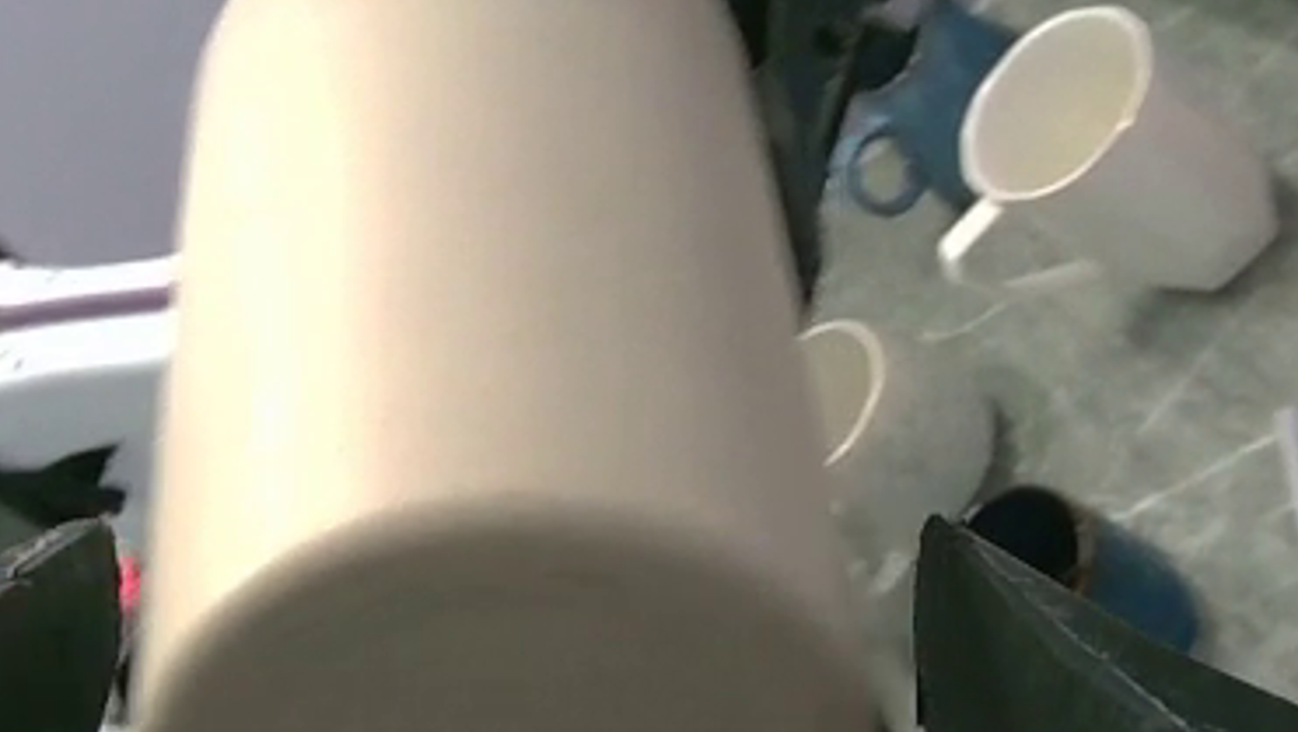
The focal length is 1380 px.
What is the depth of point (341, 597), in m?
0.098
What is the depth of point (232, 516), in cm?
10.5
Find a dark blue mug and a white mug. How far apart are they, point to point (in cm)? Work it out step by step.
Dark blue mug: pixel (1033, 527), depth ≈ 51.5 cm
White mug: pixel (1110, 106), depth ≈ 54.2 cm
Difference across the image ≈ 16.8 cm
Depth difference = 54.2 − 51.5 = 2.7 cm
Total distance = √(difference across the image² + depth difference²) = √(16.8² + 2.7²) = 17.0 cm
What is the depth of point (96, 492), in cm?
53.9
